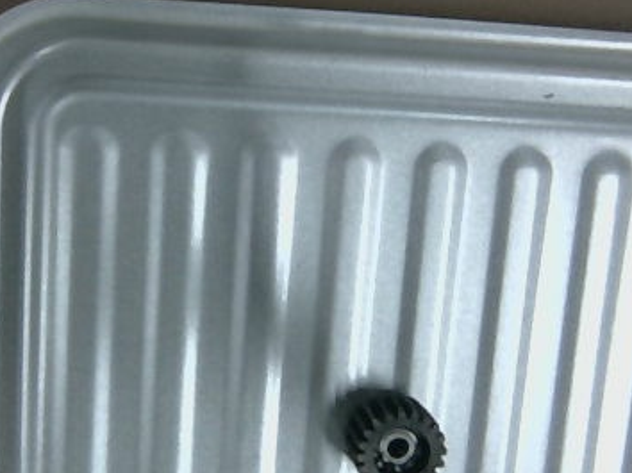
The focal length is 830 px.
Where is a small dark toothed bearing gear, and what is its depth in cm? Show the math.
Position in the image: (397, 445)
Opposite edges: (347, 442), (443, 442)
Size in the image = 443 − 347 = 96 px
Actual size ≈ 2.2 cm
Distance from the camera = focal length × actual size ÷ size in the image = 830 × 2.2 ÷ 96 = 19.0 cm
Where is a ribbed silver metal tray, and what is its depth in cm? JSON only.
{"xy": [222, 215], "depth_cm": 19.1}
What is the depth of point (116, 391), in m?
0.20
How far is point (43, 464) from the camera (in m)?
0.20
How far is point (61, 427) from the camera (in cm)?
19.6
